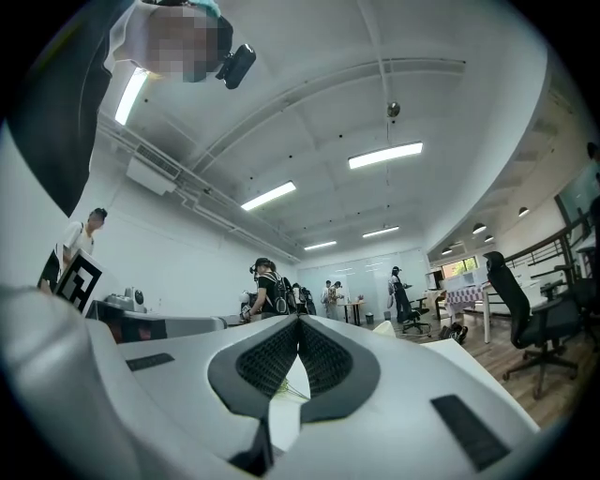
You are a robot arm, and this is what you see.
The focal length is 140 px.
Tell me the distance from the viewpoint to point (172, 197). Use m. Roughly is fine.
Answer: That's 2.56 m.
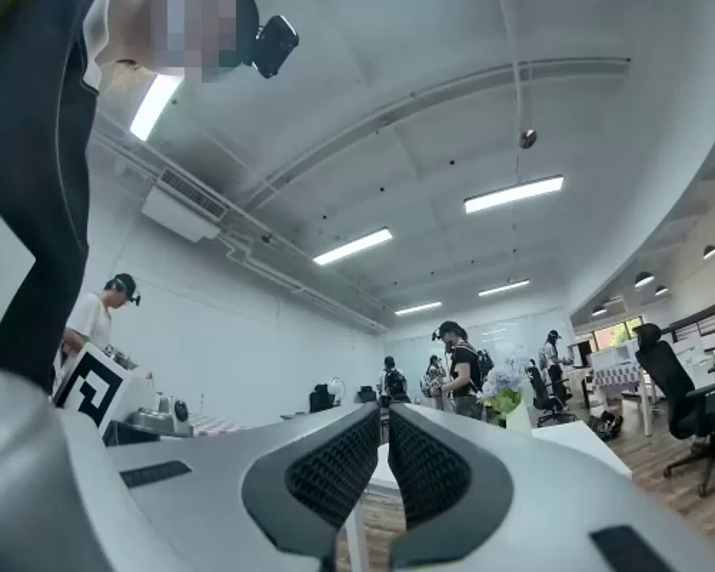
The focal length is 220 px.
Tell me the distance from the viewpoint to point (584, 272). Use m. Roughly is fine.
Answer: That's 3.18 m.
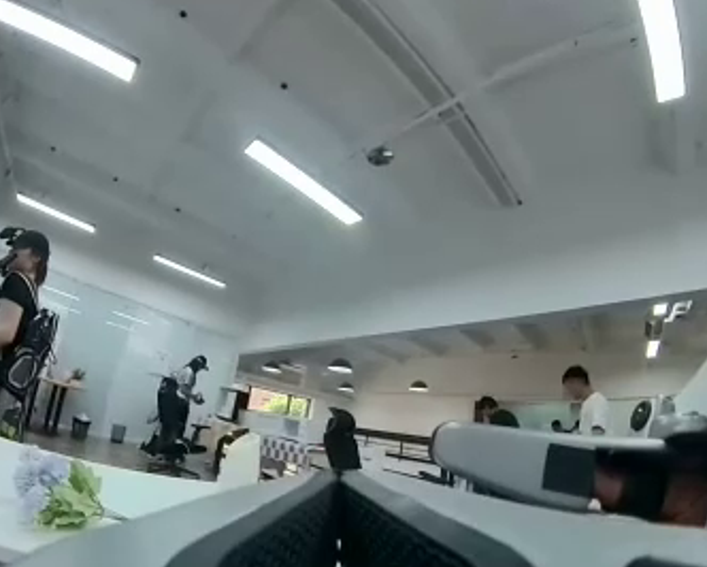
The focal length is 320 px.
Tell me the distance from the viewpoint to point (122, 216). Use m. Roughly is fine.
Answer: That's 4.78 m.
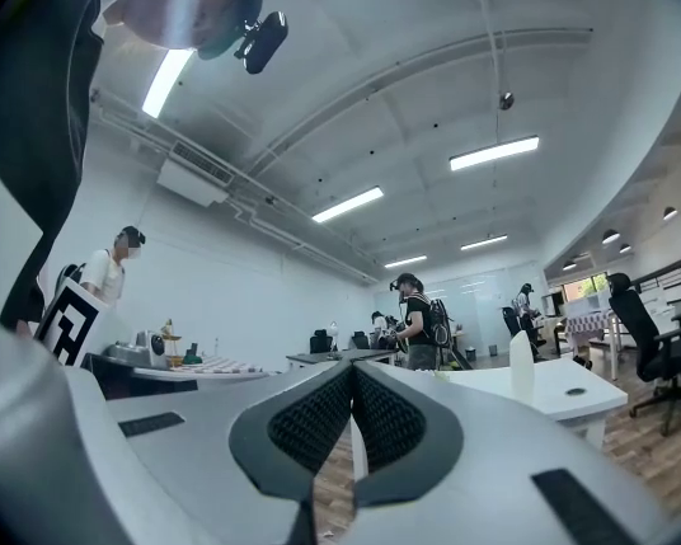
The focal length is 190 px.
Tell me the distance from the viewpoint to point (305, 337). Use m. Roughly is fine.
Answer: That's 4.17 m.
